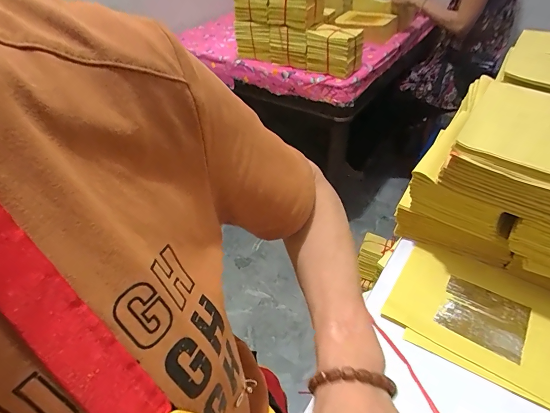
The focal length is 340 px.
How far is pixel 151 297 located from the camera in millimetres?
168

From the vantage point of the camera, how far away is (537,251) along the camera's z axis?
1.430 feet

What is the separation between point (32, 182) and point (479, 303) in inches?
20.84

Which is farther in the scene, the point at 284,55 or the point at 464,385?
the point at 284,55

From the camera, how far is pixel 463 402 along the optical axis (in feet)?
1.357

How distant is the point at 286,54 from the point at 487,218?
1.077m

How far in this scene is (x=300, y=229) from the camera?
0.305m

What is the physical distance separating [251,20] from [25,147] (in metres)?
1.391

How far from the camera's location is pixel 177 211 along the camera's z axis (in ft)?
0.646

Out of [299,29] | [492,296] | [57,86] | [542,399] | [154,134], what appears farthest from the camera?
[299,29]

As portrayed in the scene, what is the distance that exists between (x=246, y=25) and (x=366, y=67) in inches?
19.69

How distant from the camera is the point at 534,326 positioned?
1.469ft

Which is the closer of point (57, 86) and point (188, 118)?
point (57, 86)

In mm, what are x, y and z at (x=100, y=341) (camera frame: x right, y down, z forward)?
(-75, 58, 147)

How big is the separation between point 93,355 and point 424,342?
414mm

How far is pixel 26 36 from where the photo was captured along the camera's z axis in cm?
14.6

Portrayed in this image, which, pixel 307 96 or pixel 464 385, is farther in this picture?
pixel 307 96

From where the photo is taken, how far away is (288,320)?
142.8 centimetres

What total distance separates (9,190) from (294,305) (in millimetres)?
1461

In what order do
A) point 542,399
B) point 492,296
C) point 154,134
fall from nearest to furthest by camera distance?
point 154,134 → point 542,399 → point 492,296

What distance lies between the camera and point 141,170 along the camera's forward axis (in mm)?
178

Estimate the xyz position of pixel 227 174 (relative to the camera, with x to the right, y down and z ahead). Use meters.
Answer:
(-0.033, -0.022, 0.236)

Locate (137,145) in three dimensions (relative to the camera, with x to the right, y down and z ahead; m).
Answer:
(-0.071, -0.031, 0.175)
